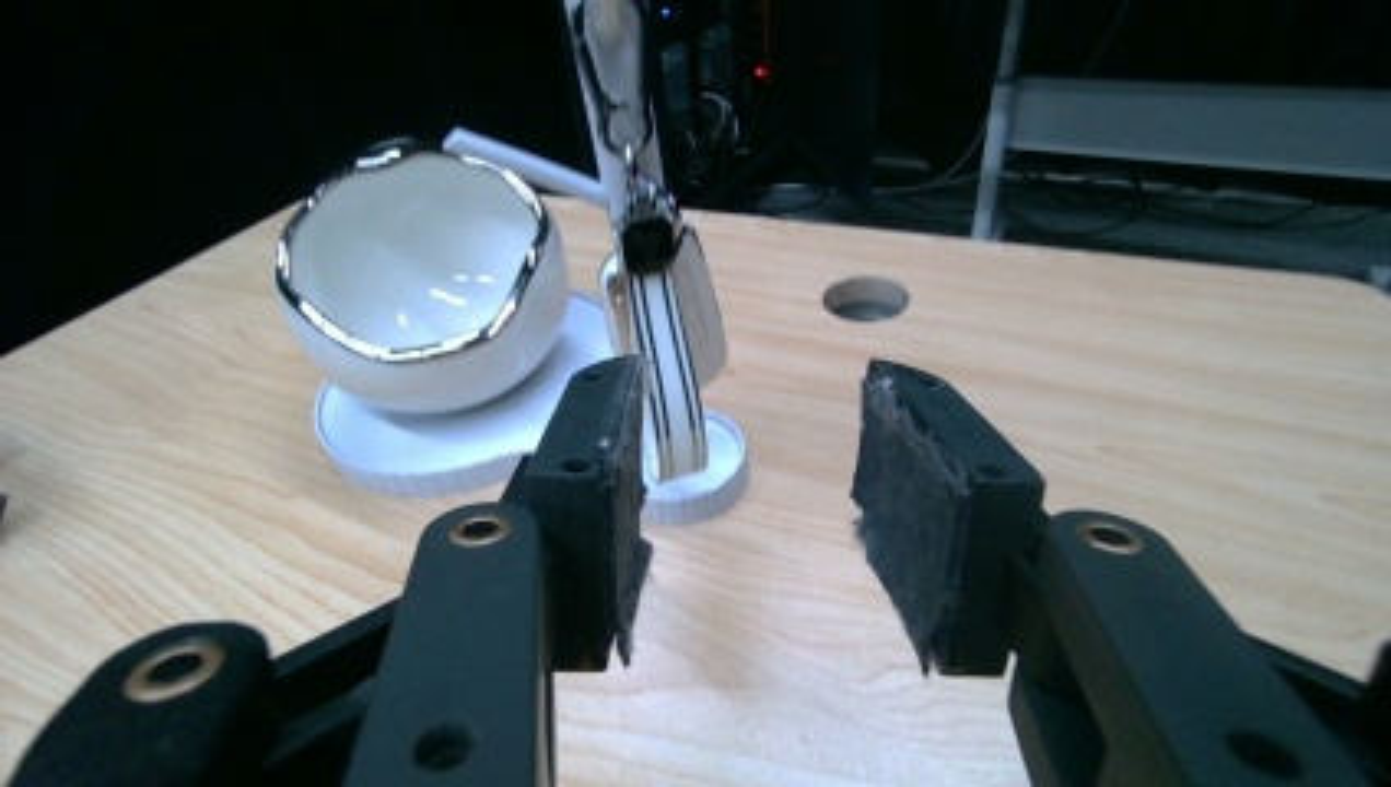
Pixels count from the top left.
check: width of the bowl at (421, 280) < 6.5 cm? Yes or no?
no
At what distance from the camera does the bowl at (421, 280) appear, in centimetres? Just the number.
38.7
